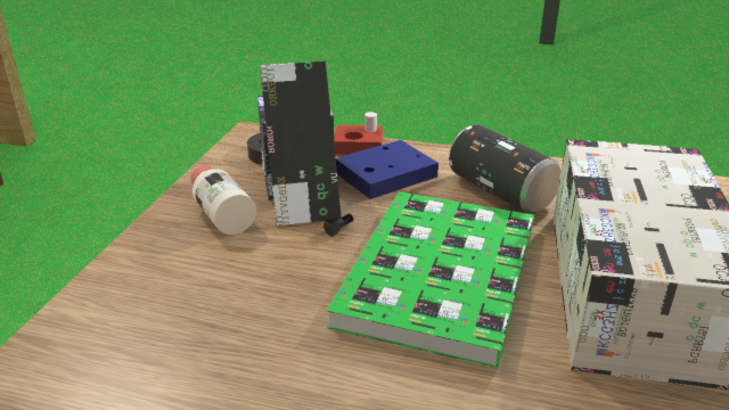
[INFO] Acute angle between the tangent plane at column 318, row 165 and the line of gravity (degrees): 30 deg
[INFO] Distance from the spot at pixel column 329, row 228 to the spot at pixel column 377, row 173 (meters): 0.117 m
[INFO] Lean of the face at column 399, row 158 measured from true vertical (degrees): 90 deg
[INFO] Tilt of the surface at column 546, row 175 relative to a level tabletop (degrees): 90 deg
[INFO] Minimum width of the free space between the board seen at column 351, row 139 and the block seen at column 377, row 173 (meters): 0.009 m
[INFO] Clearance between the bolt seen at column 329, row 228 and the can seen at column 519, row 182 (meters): 0.152 m
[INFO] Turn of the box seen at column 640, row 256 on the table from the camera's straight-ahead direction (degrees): 10 deg
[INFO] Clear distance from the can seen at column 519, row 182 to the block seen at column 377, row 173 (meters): 0.014 m
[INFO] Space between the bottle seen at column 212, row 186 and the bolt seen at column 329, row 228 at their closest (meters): 0.073 m
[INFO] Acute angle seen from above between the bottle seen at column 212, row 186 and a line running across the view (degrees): 58 deg
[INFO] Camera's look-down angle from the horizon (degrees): 31 deg
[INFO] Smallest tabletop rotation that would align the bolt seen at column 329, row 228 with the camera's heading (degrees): 44 deg
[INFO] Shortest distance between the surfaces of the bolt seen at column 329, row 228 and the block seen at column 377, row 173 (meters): 0.055 m
